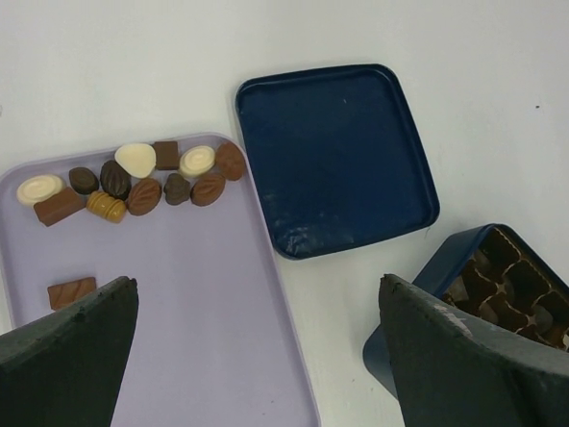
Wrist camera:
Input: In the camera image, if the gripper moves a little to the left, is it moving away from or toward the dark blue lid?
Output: away from
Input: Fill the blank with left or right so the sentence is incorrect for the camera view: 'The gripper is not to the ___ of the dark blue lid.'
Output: left
